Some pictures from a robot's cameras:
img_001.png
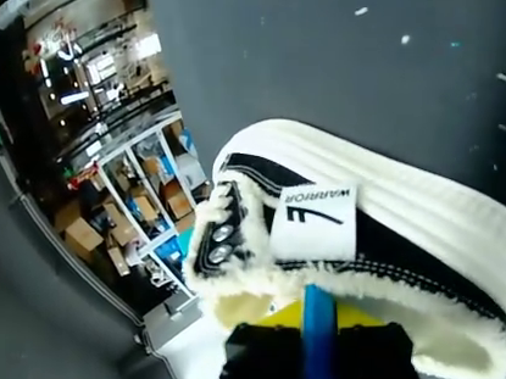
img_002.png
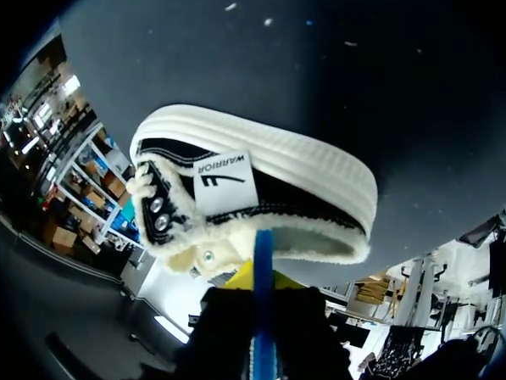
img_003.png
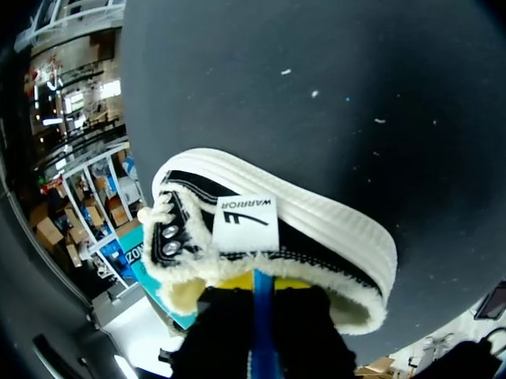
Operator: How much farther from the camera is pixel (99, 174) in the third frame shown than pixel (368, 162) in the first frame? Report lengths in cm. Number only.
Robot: 177.4
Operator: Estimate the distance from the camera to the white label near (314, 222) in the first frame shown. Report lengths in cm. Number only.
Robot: 10.2
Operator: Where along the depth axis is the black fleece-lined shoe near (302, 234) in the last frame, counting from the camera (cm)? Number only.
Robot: 9.6
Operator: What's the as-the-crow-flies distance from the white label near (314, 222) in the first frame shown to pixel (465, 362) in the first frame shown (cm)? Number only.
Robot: 9.2
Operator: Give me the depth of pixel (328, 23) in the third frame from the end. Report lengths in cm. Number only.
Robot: 10.0
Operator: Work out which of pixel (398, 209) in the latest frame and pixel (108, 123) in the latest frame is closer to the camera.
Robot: pixel (398, 209) in the latest frame
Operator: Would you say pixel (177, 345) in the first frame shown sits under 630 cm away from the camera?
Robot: Yes
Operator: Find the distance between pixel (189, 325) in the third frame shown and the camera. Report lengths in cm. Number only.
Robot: 53.4
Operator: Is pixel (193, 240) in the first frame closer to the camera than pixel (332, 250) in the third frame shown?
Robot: No
